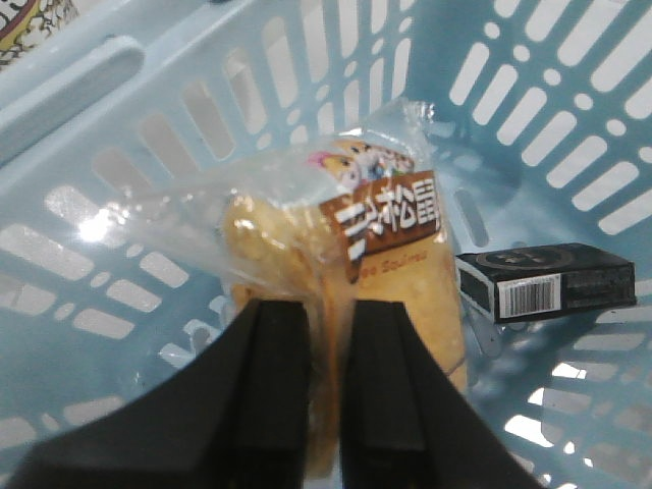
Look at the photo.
point x=316, y=40 depth value: 0.212 metres
distance from camera to point x=221, y=470: 0.068 metres
point x=52, y=273 depth from viewpoint: 0.197 metres
camera depth of point x=129, y=139: 0.174 metres
point x=52, y=188 camera depth: 0.165 metres
camera depth of point x=630, y=345: 0.224 metres
